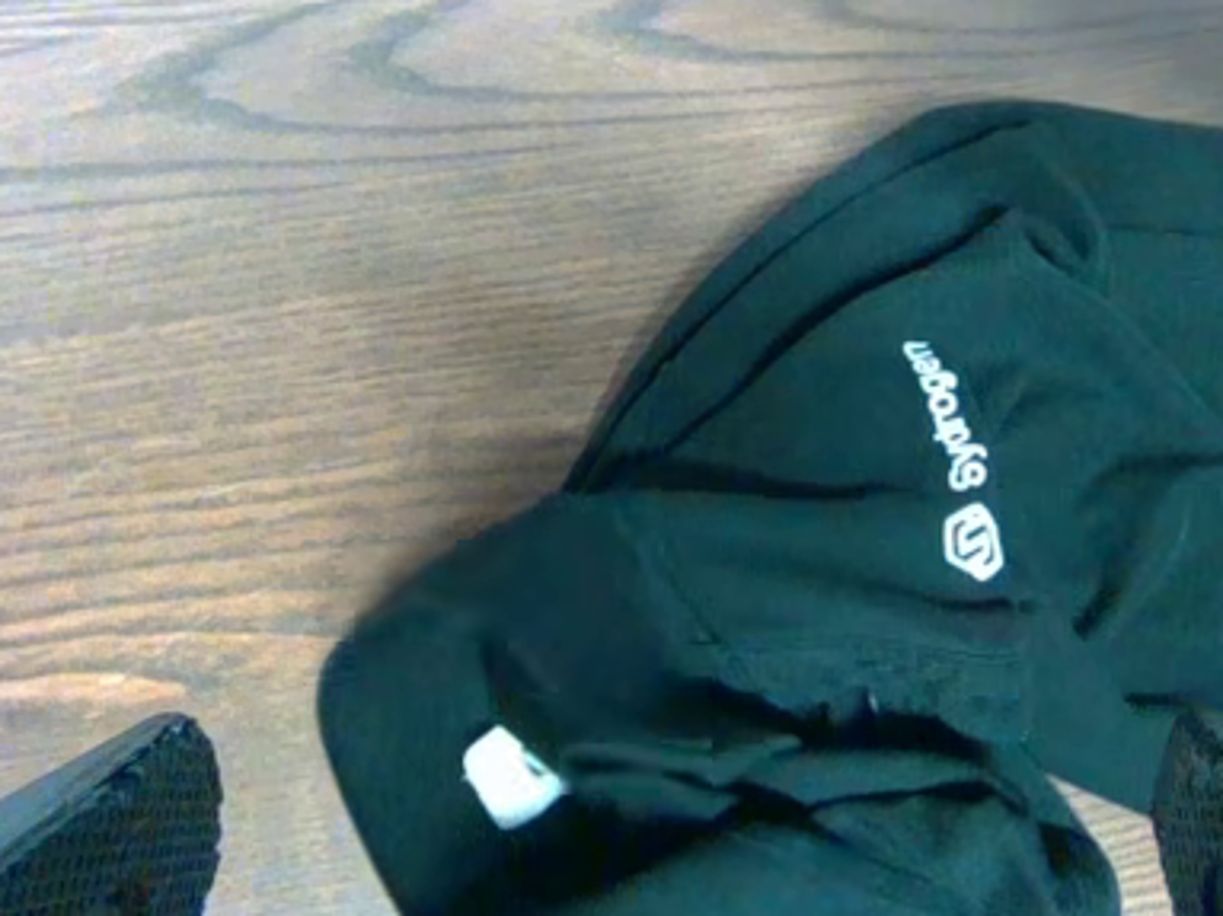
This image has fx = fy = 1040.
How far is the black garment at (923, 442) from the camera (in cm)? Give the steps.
Physical size ≈ 27.2 cm
Edges: (820, 186), (1113, 914)
Size in the image = sqrt((1113 - 820)^2 + (914 - 186)^2) = 785 px
Depth = focal length * physical size / size in the image = 1040 * 27.2 / 785 = 36.0 cm
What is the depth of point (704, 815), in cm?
29.7
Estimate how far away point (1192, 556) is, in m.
0.350
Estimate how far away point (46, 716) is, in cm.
34.4
